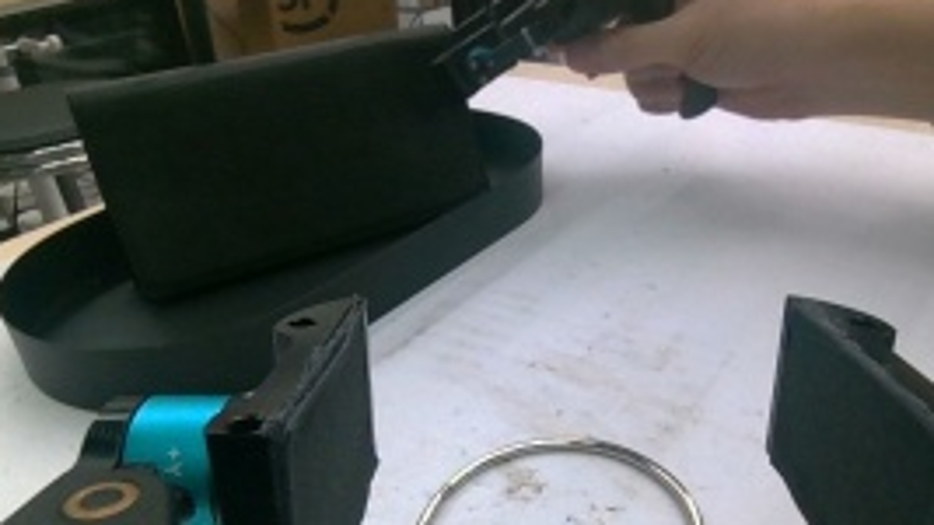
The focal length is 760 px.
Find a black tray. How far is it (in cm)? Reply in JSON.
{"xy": [113, 351], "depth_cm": 27.1}
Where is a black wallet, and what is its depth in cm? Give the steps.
Position in the image: (278, 155)
Edge pixels: (105, 199), (458, 98)
Span in pixels = sqrt((458 - 105)^2 + (199 - 98)^2) = 367 px
Actual span: about 18.6 cm
Distance from the camera = focal length * actual span / span in pixels = 760 * 18.6 / 367 = 38.5 cm
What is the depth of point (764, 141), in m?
0.494
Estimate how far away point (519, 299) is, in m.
0.344
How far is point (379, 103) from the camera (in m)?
0.401
